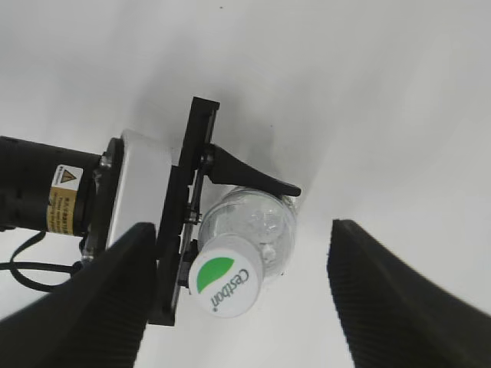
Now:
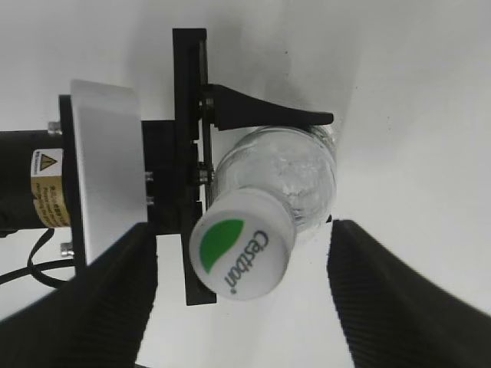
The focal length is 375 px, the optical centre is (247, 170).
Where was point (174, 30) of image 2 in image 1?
[195, 98]
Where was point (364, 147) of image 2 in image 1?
[318, 220]
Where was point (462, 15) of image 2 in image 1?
[412, 137]
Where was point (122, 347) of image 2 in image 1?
on the gripper
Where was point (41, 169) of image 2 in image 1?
[61, 181]
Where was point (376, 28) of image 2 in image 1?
[346, 129]
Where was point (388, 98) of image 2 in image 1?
[345, 186]
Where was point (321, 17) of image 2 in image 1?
[306, 109]
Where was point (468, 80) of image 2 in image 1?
[407, 187]
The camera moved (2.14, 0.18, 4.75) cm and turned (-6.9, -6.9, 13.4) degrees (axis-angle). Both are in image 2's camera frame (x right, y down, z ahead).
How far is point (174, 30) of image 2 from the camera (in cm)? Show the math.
Same point in image 1: (195, 98)
Lens distortion: small
Without the rotation = (195, 98) rotated by (6.9, 6.9, -13.4) degrees = (218, 61)
Parallax in x = 218 - 174 = 44 px
Pixels from centre = 218 - 247 = -29 px
Depth = (focal length * move right - pixels from centre * move ahead) / parallax = (375 * 2.14 - (-29) * 4.75) / 44 = (802.5 - (-137.75)) / 44 = 940.25 / 44 = 21.4 cm
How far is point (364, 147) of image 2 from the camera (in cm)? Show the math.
Same point in image 1: (318, 220)
Lens distortion: small
Without the rotation = (318, 220) rotated by (6.9, 6.9, -13.4) degrees = (370, 152)
Parallax in x = 370 - 364 = 6 px, too small to triangulate
Estimated depth ≈ 29.8 cm
